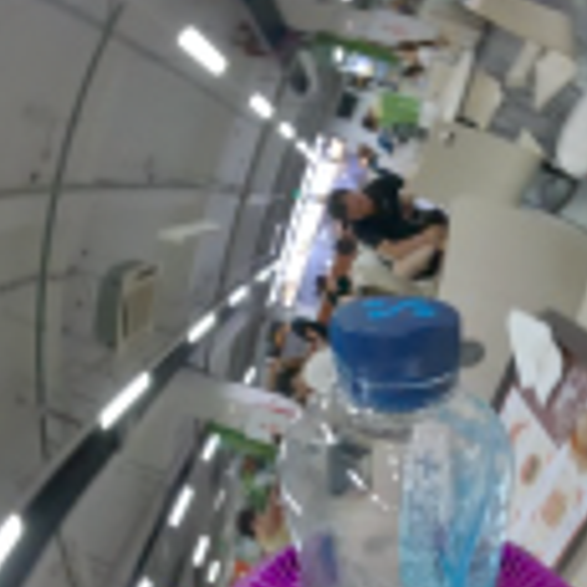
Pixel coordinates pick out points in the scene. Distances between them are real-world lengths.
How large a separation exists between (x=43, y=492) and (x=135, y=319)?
6.821 feet

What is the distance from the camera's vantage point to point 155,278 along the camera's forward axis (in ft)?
15.586

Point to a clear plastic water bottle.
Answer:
(395, 518)

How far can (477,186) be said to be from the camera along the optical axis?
156.5cm

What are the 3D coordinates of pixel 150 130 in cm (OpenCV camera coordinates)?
(-169.4, -187.0, 462.5)

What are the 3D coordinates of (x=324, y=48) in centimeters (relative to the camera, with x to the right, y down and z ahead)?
(24.1, -396.8, 639.1)

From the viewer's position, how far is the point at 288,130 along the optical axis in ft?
24.395

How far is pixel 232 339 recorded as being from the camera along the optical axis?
786.4cm

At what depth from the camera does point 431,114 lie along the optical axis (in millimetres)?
2165

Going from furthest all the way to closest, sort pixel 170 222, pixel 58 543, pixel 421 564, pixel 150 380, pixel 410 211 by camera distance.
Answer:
pixel 170 222 > pixel 150 380 > pixel 58 543 > pixel 410 211 > pixel 421 564

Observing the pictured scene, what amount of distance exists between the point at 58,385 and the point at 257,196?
4.820 meters

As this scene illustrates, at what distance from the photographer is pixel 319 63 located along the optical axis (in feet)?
21.683

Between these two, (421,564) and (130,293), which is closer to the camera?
(421,564)

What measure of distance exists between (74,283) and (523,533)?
454.5 centimetres

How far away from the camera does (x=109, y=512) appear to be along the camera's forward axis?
4.923 meters

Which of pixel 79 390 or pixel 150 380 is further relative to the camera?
pixel 150 380

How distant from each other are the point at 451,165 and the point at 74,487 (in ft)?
12.764

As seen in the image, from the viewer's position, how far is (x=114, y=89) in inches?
145.95
